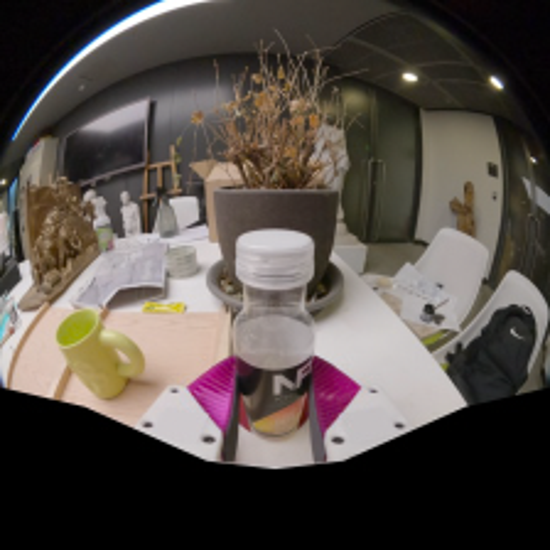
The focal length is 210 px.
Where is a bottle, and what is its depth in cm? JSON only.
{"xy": [273, 335], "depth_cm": 10.1}
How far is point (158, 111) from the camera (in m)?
1.589
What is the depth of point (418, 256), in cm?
274.7
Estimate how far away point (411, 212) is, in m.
3.073
